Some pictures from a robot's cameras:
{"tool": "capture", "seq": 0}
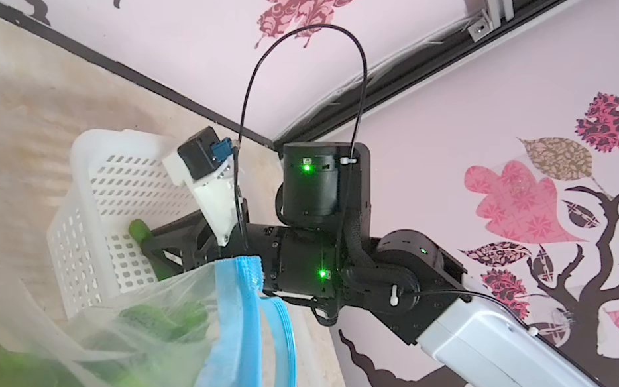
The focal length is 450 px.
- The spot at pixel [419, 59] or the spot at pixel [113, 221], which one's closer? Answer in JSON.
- {"answer": "spot at pixel [113, 221]"}
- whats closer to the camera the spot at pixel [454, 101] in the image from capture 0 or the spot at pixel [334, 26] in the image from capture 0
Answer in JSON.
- {"answer": "spot at pixel [334, 26] in the image from capture 0"}
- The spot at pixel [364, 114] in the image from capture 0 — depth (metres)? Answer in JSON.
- {"answer_m": 0.920}
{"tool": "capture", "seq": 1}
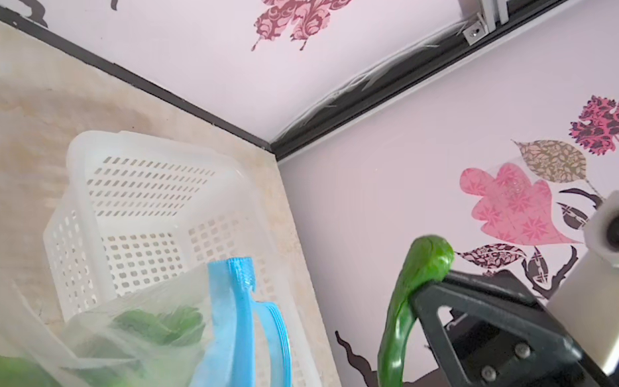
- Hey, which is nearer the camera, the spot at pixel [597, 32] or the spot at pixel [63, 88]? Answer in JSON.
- {"answer": "spot at pixel [63, 88]"}
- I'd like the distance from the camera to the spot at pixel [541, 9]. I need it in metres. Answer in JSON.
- {"answer_m": 0.816}
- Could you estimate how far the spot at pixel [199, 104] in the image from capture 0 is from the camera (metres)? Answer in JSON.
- {"answer_m": 0.745}
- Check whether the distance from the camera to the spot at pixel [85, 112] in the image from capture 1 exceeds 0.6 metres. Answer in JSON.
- {"answer": false}
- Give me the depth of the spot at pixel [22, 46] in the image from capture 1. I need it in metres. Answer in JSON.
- {"answer_m": 0.426}
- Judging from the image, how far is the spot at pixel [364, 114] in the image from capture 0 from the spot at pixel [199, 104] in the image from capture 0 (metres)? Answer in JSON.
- {"answer_m": 0.335}
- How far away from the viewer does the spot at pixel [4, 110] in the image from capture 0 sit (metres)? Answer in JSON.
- {"answer_m": 0.370}
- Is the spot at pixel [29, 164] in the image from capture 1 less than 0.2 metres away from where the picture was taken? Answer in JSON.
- {"answer": false}
